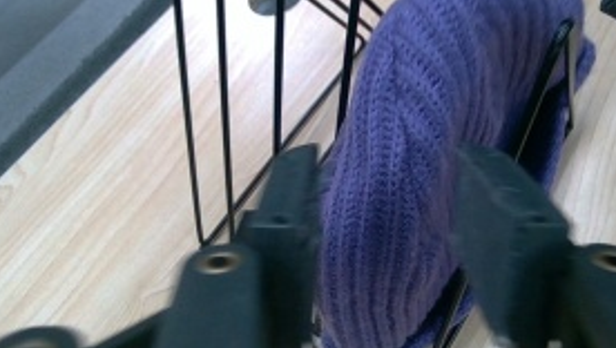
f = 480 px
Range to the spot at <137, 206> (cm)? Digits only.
34.1
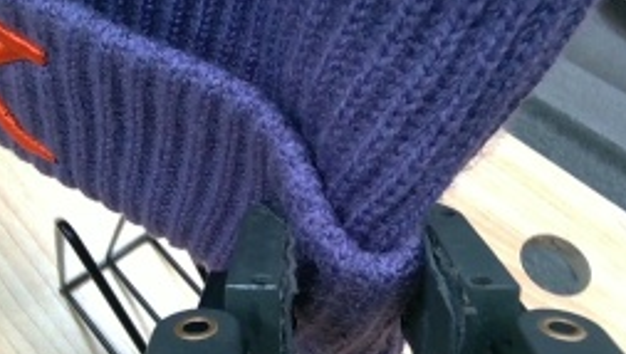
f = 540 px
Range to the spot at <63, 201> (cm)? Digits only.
36.9
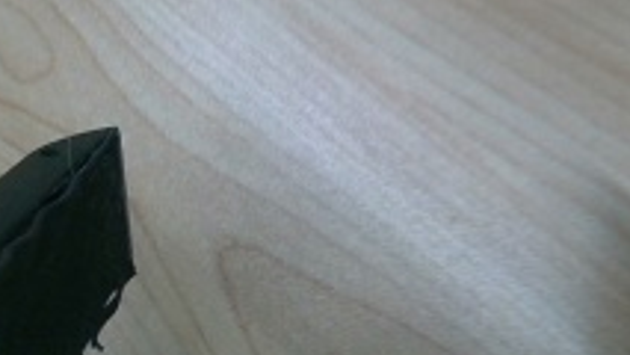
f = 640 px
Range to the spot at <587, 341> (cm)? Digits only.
10.5
